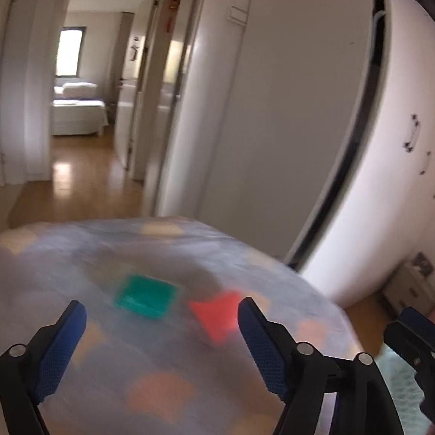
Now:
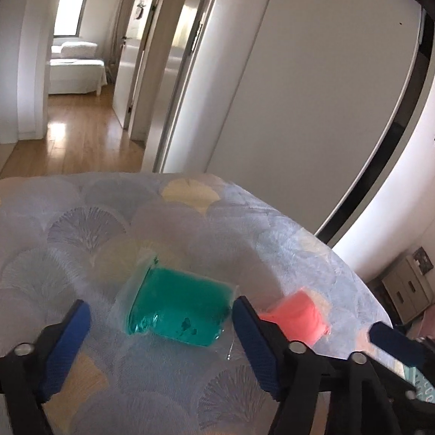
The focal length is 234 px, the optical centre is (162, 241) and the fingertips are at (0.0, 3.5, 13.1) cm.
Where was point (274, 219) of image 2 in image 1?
[225, 244]
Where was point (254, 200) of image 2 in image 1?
[210, 231]
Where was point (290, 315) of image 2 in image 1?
[230, 312]
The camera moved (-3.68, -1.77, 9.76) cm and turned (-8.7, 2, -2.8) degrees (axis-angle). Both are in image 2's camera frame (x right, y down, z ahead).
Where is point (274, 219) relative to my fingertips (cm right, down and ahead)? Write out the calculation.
In image 1: (225, 244)
Lens distortion: too large to triangulate
Depth by eye ≈ 22.5 cm
Right of the camera ≈ 11.8 cm
Down from the camera ≈ -2.3 cm
Offset = (right, down, depth) - fingertips = (11.8, -2.3, 22.5) - (0.0, 3.5, 13.1) = (11.8, -5.8, 9.4) cm
Between the fingers? no
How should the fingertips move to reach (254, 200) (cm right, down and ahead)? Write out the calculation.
In image 1: (210, 231)
Lens distortion: too large to triangulate
Depth by eye ≈ 23.6 cm
Right of the camera ≈ 9.9 cm
Down from the camera ≈ -4.5 cm
Offset = (right, down, depth) - fingertips = (9.9, -4.5, 23.6) - (0.0, 3.5, 13.1) = (9.9, -8.0, 10.5) cm
Between the fingers? no
